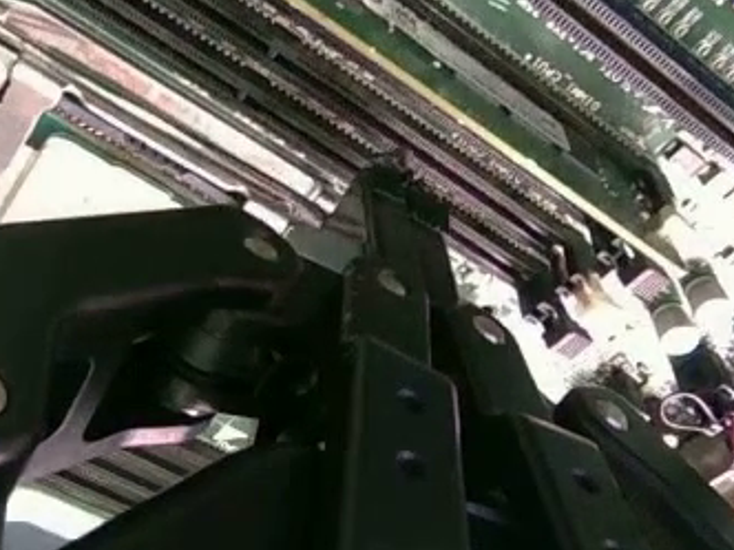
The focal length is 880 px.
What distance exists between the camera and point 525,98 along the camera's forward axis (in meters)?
0.151

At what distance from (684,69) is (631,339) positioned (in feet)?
0.235

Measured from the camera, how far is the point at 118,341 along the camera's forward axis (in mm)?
94

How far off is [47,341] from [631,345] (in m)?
0.152

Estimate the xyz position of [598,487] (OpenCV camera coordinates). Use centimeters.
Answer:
(2.4, 2.2, 9.3)

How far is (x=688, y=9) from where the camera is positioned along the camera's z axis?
0.153m

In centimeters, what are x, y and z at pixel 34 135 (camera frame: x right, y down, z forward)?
(-6.3, -2.6, 16.2)

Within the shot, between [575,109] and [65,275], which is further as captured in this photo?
[575,109]

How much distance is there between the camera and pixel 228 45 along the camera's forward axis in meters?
0.155

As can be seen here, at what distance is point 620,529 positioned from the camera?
0.088m

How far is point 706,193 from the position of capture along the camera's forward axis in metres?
0.176

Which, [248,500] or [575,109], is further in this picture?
[575,109]

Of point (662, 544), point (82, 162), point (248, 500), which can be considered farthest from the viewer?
point (82, 162)

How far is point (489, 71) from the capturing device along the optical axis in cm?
14.9

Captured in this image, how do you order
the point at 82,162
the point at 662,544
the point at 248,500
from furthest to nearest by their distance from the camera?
the point at 82,162, the point at 662,544, the point at 248,500

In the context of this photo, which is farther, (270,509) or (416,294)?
(416,294)

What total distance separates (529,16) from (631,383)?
0.092 meters

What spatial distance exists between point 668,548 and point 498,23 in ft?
0.306

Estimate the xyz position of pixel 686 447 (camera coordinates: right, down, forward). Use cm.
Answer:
(7.8, 4.2, 21.7)

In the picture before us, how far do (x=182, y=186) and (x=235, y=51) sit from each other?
0.100ft

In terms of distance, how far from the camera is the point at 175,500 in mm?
76

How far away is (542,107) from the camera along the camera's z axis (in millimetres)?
154

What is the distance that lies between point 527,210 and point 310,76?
0.165 feet
